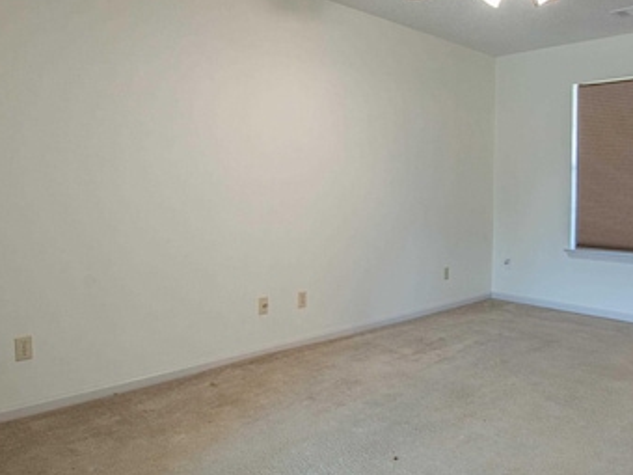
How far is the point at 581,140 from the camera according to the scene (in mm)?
4526

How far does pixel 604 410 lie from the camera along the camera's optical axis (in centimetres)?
260

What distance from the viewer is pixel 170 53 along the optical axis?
3082mm

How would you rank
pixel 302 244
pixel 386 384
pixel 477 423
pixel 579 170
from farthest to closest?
pixel 579 170 → pixel 302 244 → pixel 386 384 → pixel 477 423

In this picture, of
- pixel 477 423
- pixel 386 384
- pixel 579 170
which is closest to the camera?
pixel 477 423

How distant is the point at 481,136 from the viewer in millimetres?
5034

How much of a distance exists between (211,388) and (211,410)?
306 mm

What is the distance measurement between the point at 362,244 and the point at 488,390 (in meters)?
1.57

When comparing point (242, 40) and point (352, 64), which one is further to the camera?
point (352, 64)

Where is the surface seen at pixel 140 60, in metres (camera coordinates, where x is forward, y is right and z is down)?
(2.99, -0.95, -0.99)

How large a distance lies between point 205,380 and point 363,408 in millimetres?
990

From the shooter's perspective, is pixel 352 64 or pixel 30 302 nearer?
pixel 30 302

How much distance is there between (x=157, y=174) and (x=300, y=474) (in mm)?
1795

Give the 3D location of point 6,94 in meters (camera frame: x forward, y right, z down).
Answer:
(2.64, -1.44, -0.69)

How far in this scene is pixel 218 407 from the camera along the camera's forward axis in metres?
2.85

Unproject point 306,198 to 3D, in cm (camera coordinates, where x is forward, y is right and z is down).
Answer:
(377, -5, -29)

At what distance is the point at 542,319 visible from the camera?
14.4 feet

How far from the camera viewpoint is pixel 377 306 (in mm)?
4284

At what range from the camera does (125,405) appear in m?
2.92

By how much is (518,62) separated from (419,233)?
207 cm

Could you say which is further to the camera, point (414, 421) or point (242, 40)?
point (242, 40)

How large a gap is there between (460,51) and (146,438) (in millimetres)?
4069

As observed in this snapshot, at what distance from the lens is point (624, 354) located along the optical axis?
11.3 feet
